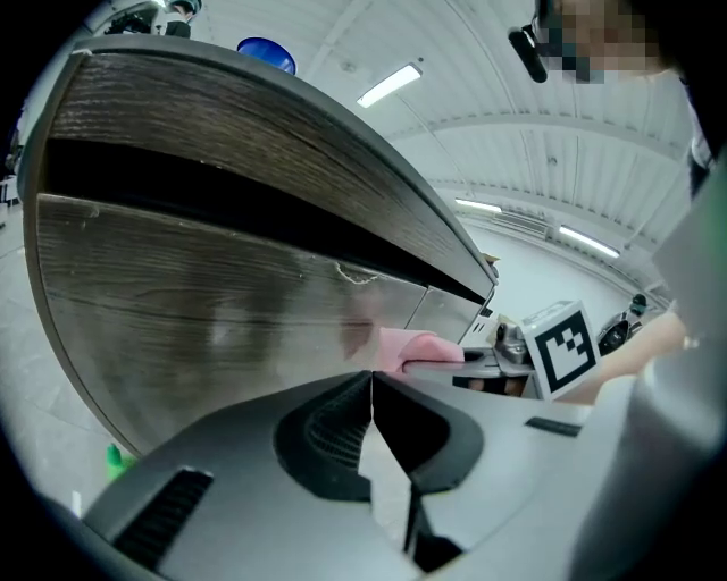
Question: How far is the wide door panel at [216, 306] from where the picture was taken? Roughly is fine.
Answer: about 9 centimetres

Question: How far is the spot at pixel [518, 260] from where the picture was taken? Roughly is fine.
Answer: about 340 centimetres

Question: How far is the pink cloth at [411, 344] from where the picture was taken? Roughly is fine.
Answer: about 18 centimetres

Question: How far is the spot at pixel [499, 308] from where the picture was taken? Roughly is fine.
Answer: about 367 centimetres

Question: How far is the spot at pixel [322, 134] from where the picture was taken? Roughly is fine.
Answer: about 8 centimetres

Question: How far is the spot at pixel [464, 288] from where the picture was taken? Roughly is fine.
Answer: about 34 centimetres

